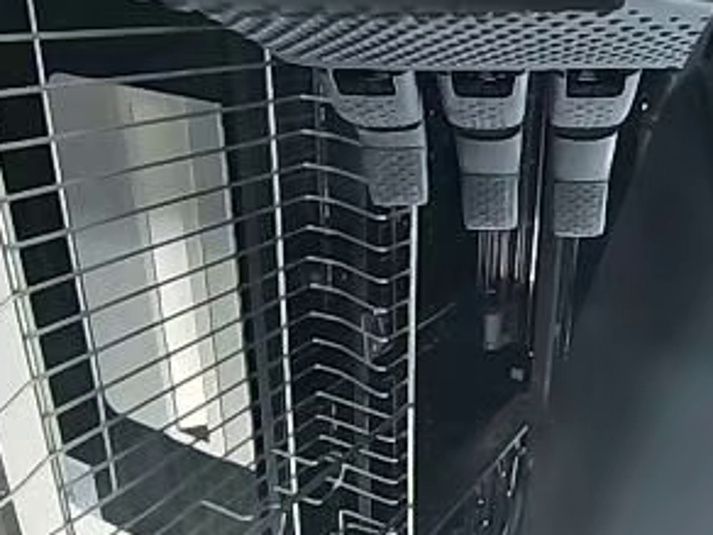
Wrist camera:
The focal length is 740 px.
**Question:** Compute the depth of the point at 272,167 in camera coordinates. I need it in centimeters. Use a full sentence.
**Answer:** The estimated depth of the point at 272,167 from the camera is 55.0 centimeters.

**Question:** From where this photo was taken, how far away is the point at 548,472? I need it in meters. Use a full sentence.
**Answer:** The distance from the camera to the point at 548,472 is 0.095 meters.

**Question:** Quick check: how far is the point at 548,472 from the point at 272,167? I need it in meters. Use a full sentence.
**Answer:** The 3D distance between the point at 548,472 and the point at 272,167 comes to 0.472 meters.

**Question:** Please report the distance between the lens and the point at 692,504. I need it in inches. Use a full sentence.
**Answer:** The estimated depth of the point at 692,504 from the camera is 3.1 inches.

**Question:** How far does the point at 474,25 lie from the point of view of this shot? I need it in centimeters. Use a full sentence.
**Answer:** The depth of the point at 474,25 is 10.0 centimeters.

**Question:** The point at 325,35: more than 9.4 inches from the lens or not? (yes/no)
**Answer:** No.

